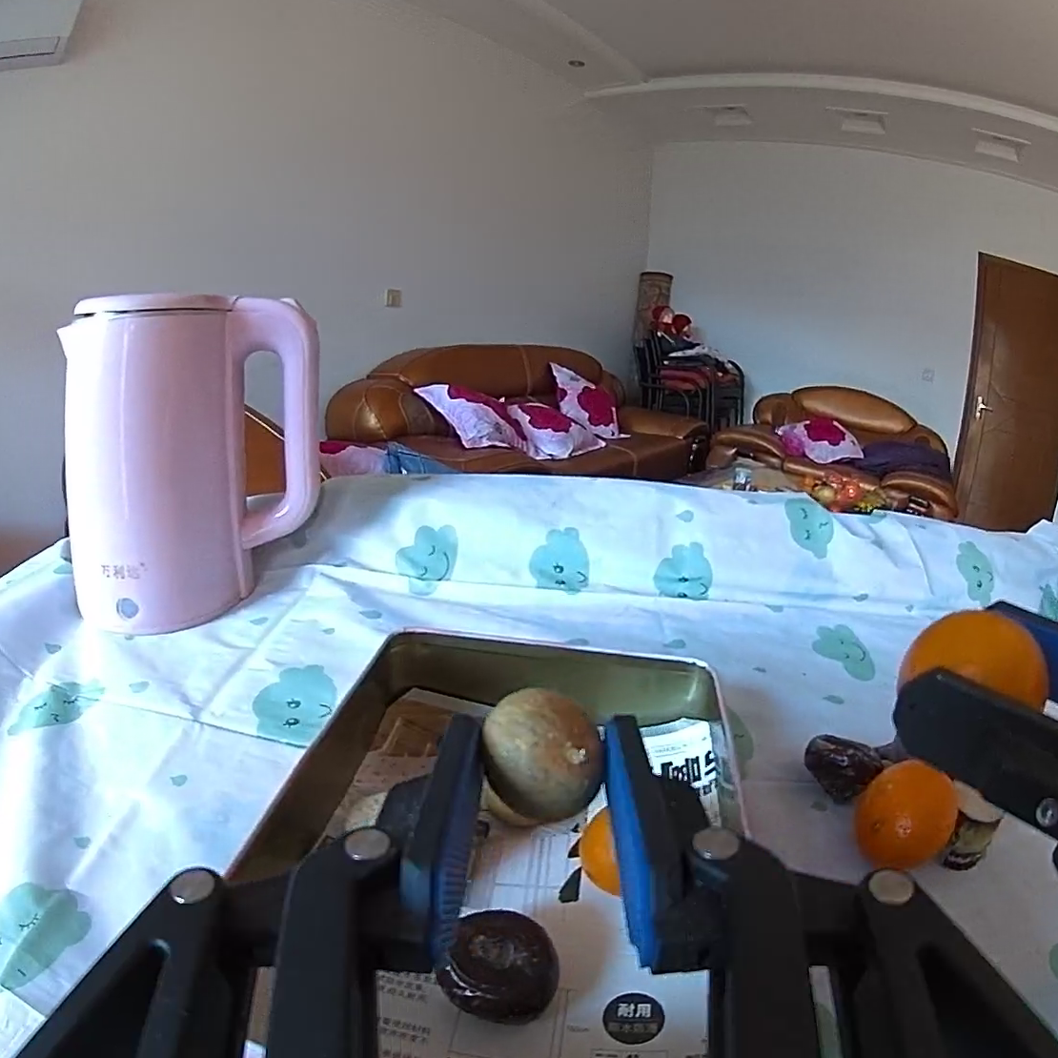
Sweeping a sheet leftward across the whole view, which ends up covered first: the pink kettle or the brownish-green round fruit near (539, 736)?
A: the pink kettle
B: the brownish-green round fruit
B
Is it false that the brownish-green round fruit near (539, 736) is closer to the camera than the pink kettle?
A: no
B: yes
A
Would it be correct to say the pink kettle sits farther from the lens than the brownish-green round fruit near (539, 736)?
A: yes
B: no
A
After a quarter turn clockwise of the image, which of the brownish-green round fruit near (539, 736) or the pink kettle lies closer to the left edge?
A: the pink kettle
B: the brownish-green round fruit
B
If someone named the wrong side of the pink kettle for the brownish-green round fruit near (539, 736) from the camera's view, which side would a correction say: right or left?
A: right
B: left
A
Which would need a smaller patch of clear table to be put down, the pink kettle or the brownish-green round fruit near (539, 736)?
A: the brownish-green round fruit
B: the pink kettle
A
